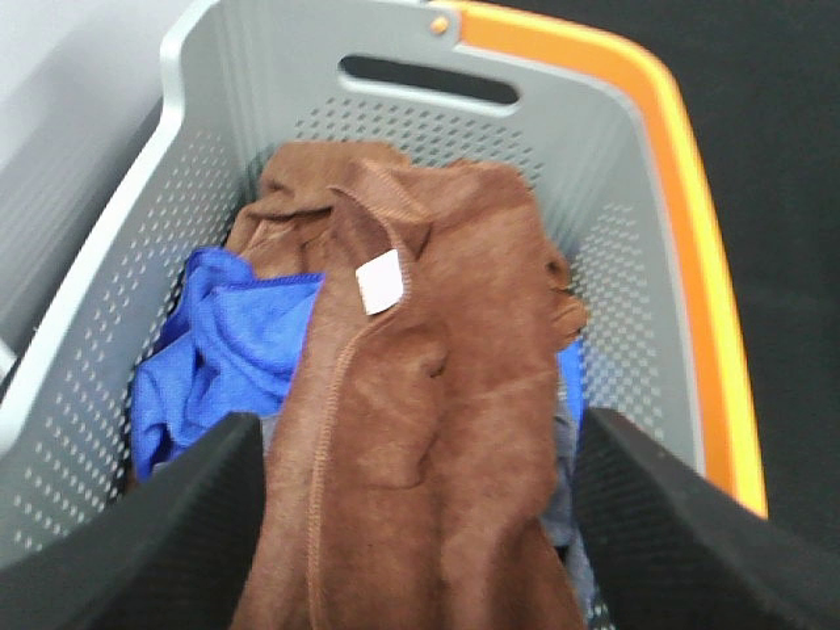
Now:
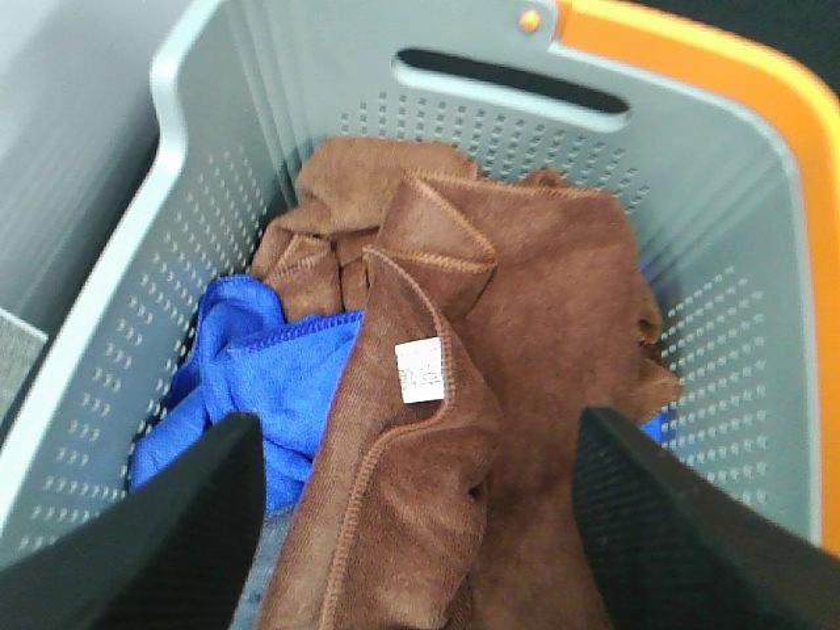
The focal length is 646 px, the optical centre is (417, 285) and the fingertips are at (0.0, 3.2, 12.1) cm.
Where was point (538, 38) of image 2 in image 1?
[446, 40]
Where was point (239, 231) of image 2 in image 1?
[214, 214]
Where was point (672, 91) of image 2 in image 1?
[547, 74]
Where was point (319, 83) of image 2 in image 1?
[279, 92]
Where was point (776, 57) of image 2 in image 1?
[612, 37]
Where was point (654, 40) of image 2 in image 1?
[528, 33]
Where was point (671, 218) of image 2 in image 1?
[563, 188]
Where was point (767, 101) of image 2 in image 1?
[611, 71]
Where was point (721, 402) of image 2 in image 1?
[619, 321]
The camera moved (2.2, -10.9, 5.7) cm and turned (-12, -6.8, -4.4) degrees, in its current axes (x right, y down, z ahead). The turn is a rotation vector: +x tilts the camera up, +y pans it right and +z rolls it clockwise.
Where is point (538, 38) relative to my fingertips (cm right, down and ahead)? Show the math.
Same point in image 1: (446, 40)
Lens distortion: small
Without the rotation = (446, 40) rotated by (12, 6.8, 4.4) degrees = (558, -130)
Disparity in y = -130 - 38 = -168 px
Pixels from centre = -130 - 285 = -415 px
Depth = (focal length · move down - pixels from centre · move ahead) / disparity = (646 · (-10.9) - (-415) · 5.7) / (-168) = (-7041.4 - (-2365.5)) / (-168) = -4675.9 / (-168) = 27.8 cm
Right of the camera = (x - centre x) · depth / focal length = (538 - 417) · 27.8 / 646 = 5.2 cm
Down from the camera = (y - centre y) · depth / focal length = (38 - 285) · 27.8 / 646 = -10.6 cm
Offset = (right, down, depth) - fingertips = (5.2, -10.6, 27.8) - (0.0, 3.2, 12.1) = (5.2, -13.8, 15.7) cm
Between the fingers? no
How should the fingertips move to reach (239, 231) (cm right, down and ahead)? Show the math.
Same point in image 1: (214, 214)
Lens distortion: small
Without the rotation = (214, 214) rotated by (12, 6.8, 4.4) degrees = (299, 63)
Disparity in y = 63 - 231 = -168 px
Pixels from centre = 63 - 285 = -222 px
Depth = (focal length · move down - pixels from centre · move ahead) / disparity = (646 · (-10.9) - (-222) · 5.7) / (-168) = (-7041.4 - (-1265.4)) / (-168) = -5776 / (-168) = 34.4 cm
Right of the camera = (x - centre x) · depth / focal length = (239 - 417) · 34.4 / 646 = -9.5 cm
Down from the camera = (y - centre y) · depth / focal length = (231 - 285) · 34.4 / 646 = -2.9 cm
Offset = (right, down, depth) - fingertips = (-9.5, -2.9, 34.4) - (0.0, 3.2, 12.1) = (-9.5, -6.1, 22.3) cm
Between the fingers? no
